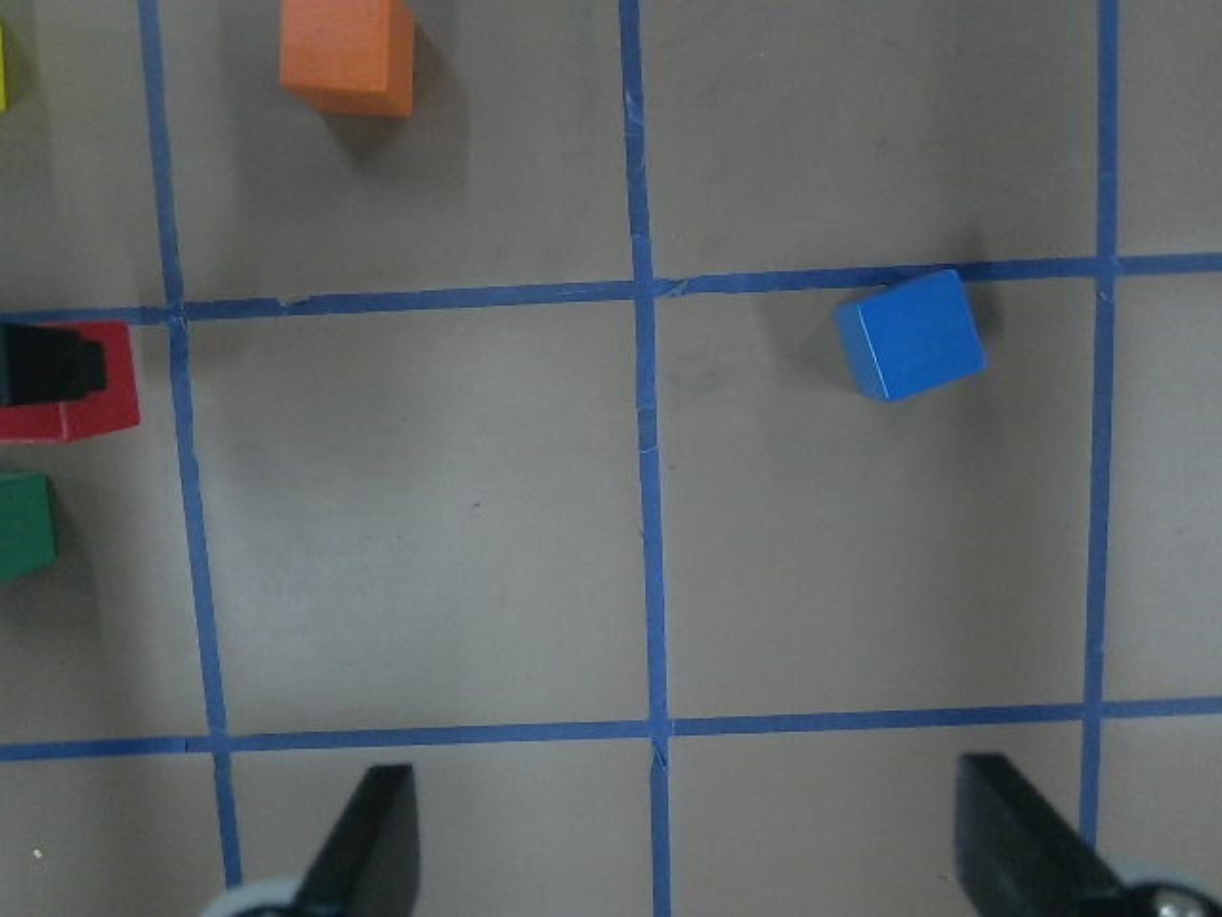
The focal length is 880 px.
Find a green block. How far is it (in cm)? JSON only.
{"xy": [27, 535], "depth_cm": 45.7}
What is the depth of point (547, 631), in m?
0.48
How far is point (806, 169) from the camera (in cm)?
44.9
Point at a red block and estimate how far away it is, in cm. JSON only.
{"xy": [111, 409], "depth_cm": 39.7}
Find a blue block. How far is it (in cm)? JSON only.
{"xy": [909, 339], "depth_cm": 41.1}
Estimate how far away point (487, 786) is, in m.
0.49
